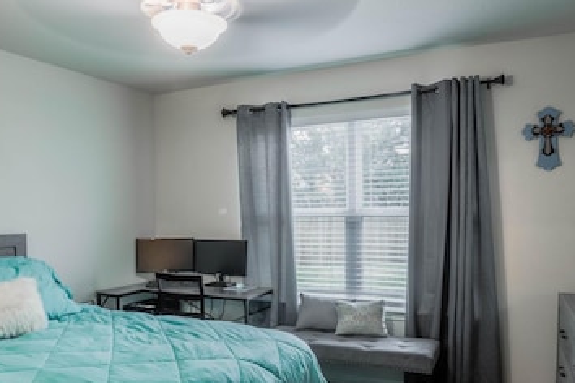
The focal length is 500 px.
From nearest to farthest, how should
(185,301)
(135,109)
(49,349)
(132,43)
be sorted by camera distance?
(49,349) → (132,43) → (185,301) → (135,109)

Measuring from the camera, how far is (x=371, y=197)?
159 inches

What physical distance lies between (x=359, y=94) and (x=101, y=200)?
2.33m

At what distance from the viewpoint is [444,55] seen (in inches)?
149

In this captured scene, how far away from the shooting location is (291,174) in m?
4.23

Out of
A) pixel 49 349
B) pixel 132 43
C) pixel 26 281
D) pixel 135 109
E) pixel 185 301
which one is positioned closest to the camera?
pixel 49 349

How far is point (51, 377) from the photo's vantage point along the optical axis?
1.75 meters

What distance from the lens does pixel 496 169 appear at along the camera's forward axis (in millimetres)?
3630

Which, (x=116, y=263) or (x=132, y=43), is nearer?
(x=132, y=43)

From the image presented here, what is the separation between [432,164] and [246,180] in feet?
5.02

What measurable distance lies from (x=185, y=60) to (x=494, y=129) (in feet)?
7.50

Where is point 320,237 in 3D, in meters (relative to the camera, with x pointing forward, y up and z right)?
(4.20, -0.39, 0.27)

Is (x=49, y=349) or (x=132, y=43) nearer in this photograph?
(x=49, y=349)

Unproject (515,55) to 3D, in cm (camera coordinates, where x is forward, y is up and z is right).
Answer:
(361, 91, 154)

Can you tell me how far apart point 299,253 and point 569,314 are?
2072mm

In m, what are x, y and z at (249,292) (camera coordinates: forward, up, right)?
(3.89, -0.81, -0.31)

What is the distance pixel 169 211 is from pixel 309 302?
1721mm

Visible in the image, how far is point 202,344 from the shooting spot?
7.34ft

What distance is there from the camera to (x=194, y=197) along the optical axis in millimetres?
4671

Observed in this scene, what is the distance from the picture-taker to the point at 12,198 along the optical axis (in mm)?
3462

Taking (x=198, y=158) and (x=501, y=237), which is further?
(x=198, y=158)

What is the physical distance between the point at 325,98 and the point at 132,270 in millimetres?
2340

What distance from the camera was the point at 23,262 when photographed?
122 inches
